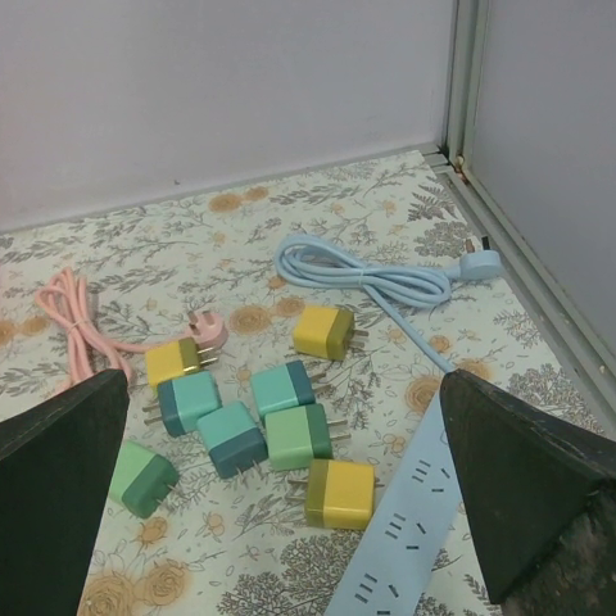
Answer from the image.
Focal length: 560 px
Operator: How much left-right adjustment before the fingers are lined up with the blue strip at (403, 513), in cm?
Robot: 7.5 cm to the right
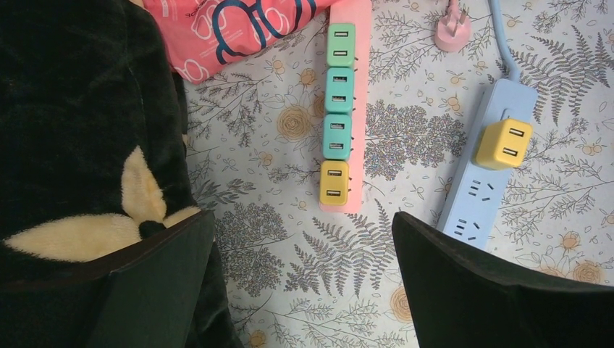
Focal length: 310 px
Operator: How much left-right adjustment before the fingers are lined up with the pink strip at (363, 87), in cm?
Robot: 5.9 cm to the right
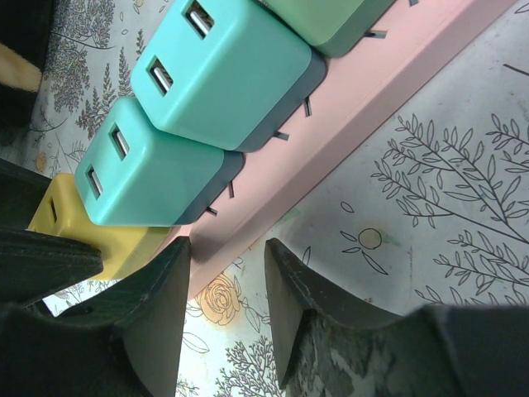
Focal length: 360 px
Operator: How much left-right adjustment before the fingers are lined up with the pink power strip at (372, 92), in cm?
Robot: 4.4 cm to the right
